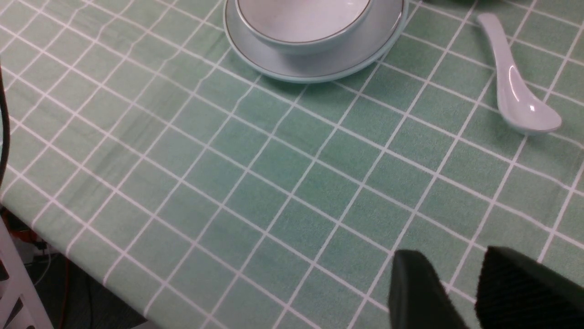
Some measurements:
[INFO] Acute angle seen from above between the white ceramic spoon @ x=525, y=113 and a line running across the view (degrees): 79
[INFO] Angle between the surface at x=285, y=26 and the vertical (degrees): 80
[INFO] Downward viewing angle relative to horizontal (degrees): 65
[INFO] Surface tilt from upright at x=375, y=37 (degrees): 82
